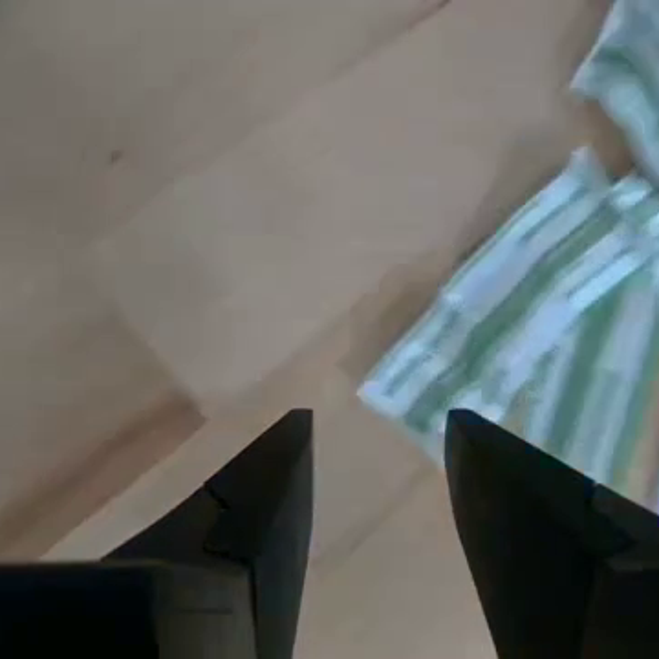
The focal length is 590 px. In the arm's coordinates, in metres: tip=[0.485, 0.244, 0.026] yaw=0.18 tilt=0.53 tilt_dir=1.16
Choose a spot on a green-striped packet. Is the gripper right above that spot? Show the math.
Green-striped packet: at (540, 319)
Spot straight below the gripper: (344, 418)
Error right in the picture: about 0.052 m
Error up in the picture: about 0.024 m
Picture right, in the arm's axes = (cos(yaw), sin(yaw)) = (cos(0.18), sin(0.18)) = (0.984, 0.179)
Picture up, in the arm's axes = (-sin(yaw), cos(yaw)) = (-0.179, 0.984)
Move = error right * picture right + error up * picture up = 0.052 * (0.984, 0.179) + 0.024 * (-0.179, 0.984) = (0.047, 0.033) m
New position = tip + move = (0.485, 0.244) + (0.047, 0.033) = (0.532, 0.277) m
Distance to move = sqrt(0.047^2 + 0.033^2) = 0.057 m
Lined up (within 0.02 m)? 0.057 >= 0.02, so no
